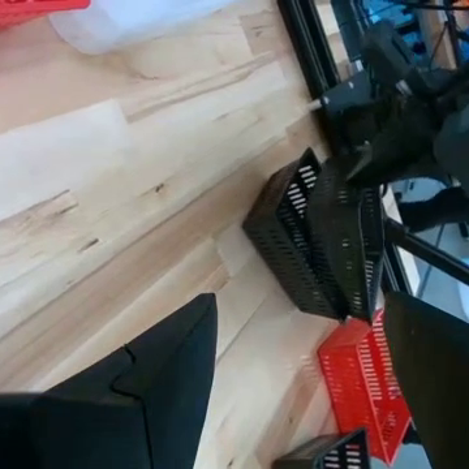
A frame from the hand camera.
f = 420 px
### Quick check: fingertips to the black basket at 323,448, along the approach axis, how far (cm)?
22.6

### Quick check: fingertips to the red basket at 366,396, along the approach axis, how far (cm)?
28.8

### Shift the hand to face the red basket at 366,396: how much over and up or down (cm)?
right by 10.6; down by 27.3

### Looking at the wrist feed, should the fingers be moved up or down to point at the black basket at 323,448?
down

### For the black basket at 323,448, what's the left/right correction for the gripper (cm)?
right by 5.0

